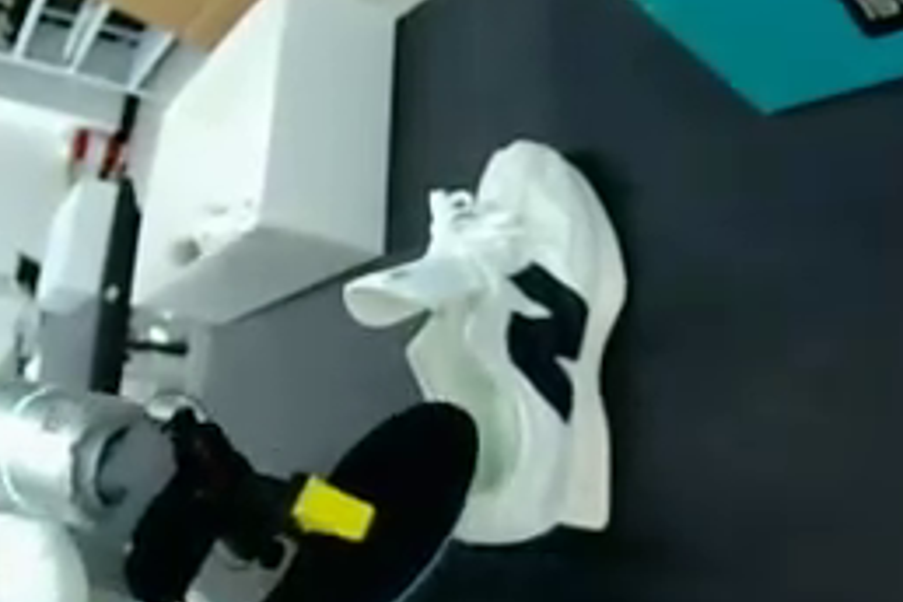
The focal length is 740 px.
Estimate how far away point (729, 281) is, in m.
0.42
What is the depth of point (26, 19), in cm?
414.5
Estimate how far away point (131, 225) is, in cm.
181.9
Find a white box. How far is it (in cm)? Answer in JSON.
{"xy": [267, 169], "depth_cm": 64.6}
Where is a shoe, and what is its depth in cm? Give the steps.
Location: (516, 281)
Edge pixels: (446, 193), (602, 526)
Size in the image = √((602 - 446)² + (526 - 193)²) = 368 px
Actual size ≈ 25.4 cm
Distance from the camera = focal length · actual size / size in the image = 740 · 25.4 / 368 = 51.1 cm
